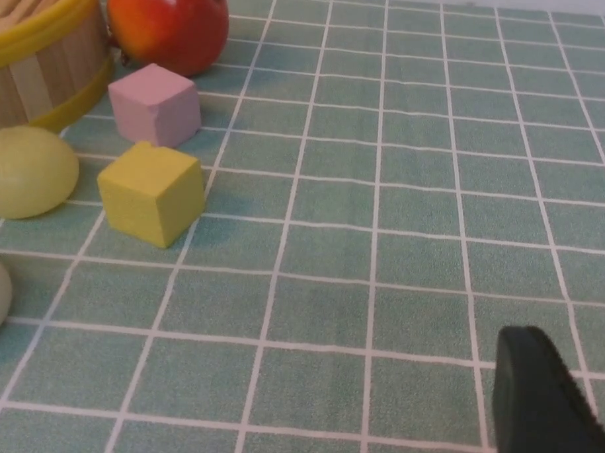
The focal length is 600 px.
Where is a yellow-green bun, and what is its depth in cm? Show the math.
Position in the image: (19, 171)
Edges: (2, 129), (36, 216)
Apparent span = √((36 - 2)² + (216 - 129)²) = 93 px
Physical span ≈ 4.6 cm
Depth = focal length × physical span / apparent span = 600 × 4.6 / 93 = 29.7 cm
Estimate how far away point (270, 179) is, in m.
0.344
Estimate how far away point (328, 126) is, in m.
0.386
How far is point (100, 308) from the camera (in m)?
0.270
